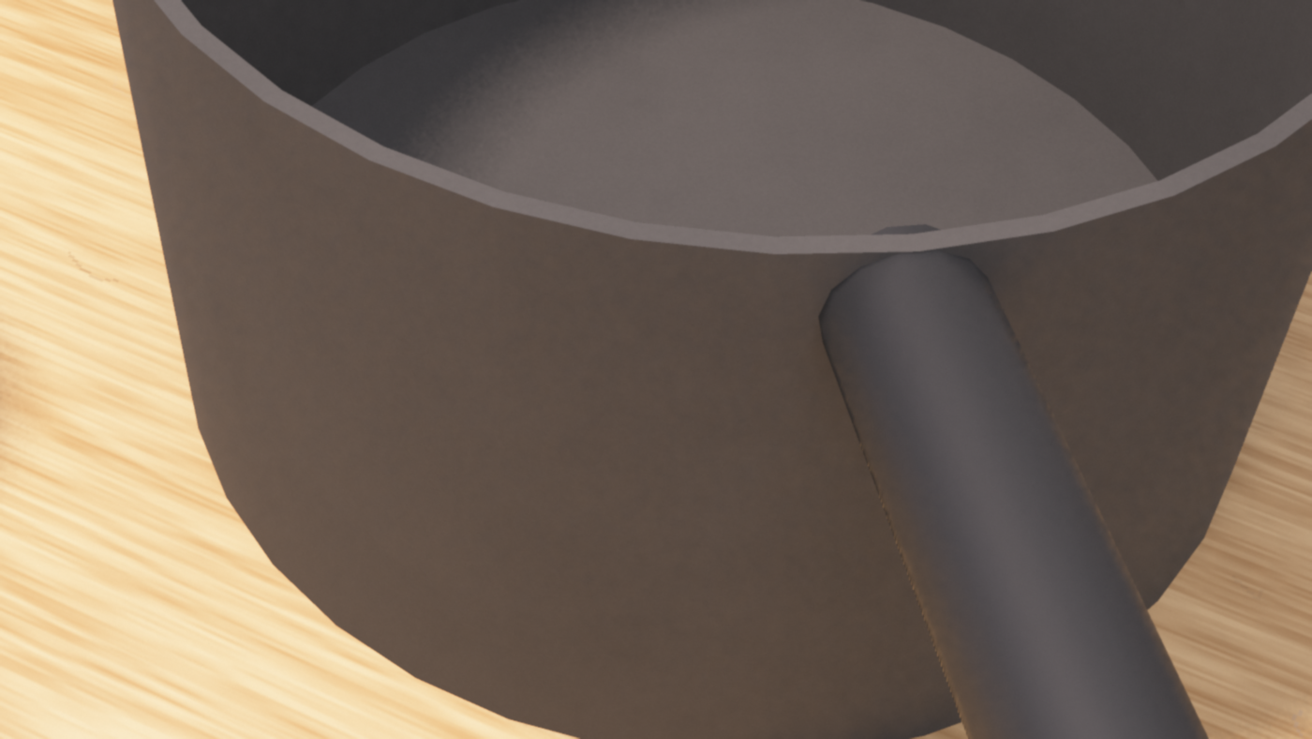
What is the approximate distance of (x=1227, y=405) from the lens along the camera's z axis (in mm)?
351

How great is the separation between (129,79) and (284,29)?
0.097 m

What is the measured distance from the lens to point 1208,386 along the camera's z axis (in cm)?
33.8

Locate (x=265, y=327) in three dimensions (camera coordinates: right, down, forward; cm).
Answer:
(-5.6, -0.6, 33.4)

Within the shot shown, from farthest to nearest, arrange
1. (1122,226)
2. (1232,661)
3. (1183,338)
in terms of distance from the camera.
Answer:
(1232,661) → (1183,338) → (1122,226)

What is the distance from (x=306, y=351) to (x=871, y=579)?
0.086 metres

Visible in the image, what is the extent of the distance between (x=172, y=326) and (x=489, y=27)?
0.099 m

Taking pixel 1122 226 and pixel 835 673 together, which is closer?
pixel 1122 226

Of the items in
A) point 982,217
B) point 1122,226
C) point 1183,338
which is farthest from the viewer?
point 982,217

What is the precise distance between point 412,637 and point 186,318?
0.204ft

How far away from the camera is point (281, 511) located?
371mm

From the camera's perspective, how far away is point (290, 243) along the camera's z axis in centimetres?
31.2

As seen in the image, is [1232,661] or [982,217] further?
[982,217]

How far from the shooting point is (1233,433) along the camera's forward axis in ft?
1.209

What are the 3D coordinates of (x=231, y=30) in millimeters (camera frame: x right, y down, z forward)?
(-77, -61, 420)

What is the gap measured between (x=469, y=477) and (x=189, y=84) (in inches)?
2.61

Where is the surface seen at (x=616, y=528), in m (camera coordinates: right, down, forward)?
(-0.006, 0.022, 0.324)

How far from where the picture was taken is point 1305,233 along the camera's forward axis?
1.084 ft

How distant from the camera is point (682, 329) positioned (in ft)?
0.956

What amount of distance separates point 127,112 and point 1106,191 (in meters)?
0.194

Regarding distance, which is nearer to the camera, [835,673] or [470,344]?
[470,344]

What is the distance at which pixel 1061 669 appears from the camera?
22.5cm

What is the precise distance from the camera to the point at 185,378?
0.415m
